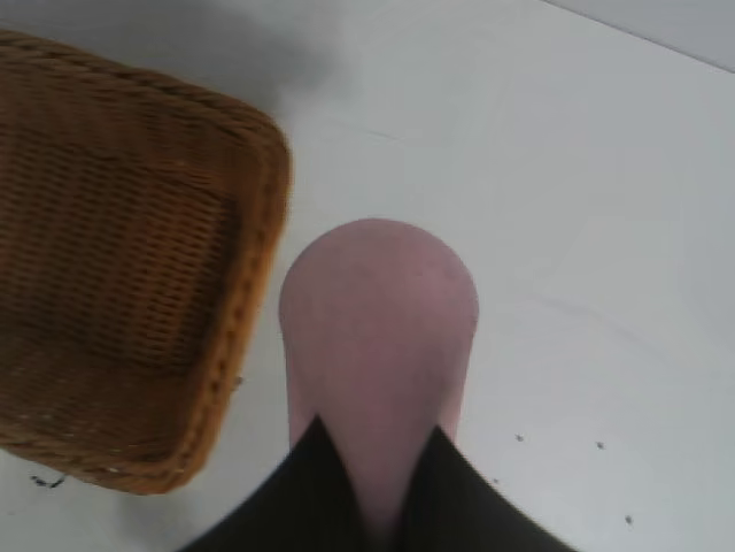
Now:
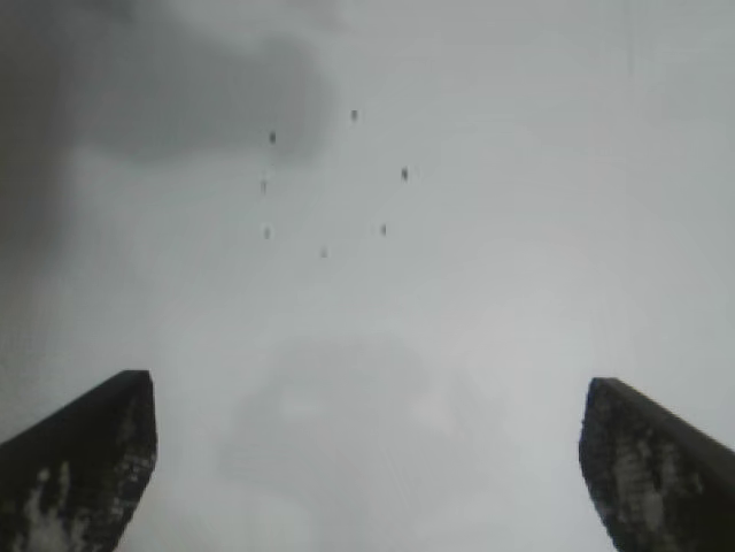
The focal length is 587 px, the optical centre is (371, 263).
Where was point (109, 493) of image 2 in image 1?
on the gripper
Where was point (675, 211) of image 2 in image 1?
out of view
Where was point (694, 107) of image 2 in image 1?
out of view
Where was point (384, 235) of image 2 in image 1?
out of view
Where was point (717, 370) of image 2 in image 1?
out of view
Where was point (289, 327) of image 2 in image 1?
out of view
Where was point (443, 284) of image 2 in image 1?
out of view
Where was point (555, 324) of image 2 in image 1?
out of view
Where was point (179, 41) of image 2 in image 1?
[468, 332]
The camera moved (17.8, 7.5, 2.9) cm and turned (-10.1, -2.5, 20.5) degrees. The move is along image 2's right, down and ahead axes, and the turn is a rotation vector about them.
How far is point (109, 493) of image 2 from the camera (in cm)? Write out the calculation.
Match in image 1: it moves with the camera, so can't triangulate
Estimated depth ≈ 10.2 cm
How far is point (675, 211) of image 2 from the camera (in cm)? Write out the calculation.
Match in image 1: out of view, so can't triangulate
Estimated depth ≈ 33.0 cm
